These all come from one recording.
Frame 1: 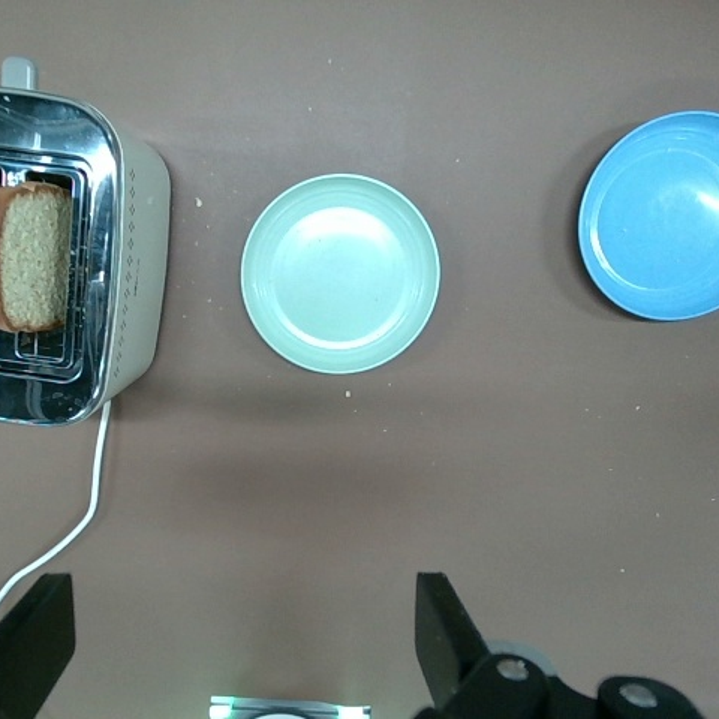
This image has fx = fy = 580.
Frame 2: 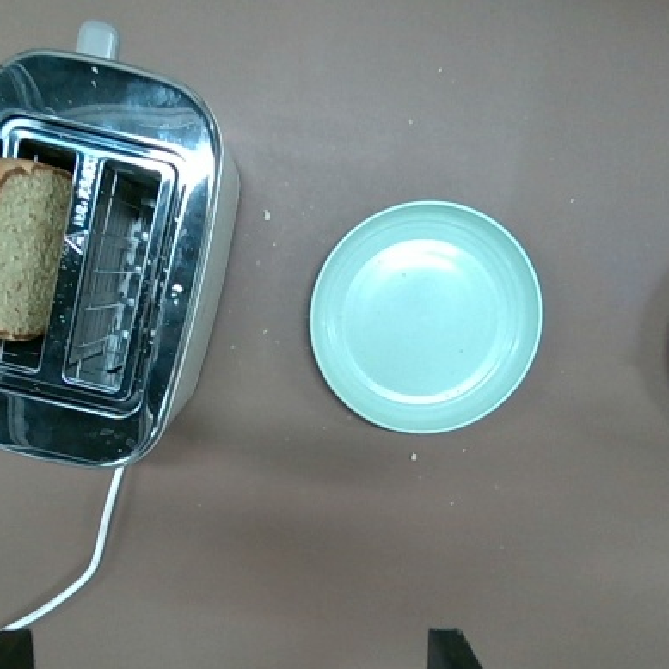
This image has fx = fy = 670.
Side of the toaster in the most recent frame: left.
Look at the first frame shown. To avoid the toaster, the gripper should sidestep right.
